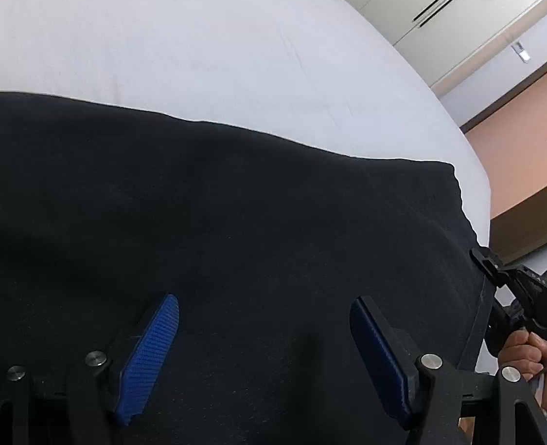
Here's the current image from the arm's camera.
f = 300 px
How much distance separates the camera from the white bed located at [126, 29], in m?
0.185 metres.
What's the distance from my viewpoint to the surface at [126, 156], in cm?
13.6 centimetres.
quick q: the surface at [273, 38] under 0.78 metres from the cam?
Yes.
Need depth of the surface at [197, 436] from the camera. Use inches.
3.7 inches.
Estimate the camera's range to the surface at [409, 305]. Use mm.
187 millimetres.
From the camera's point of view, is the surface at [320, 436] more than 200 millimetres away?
No.
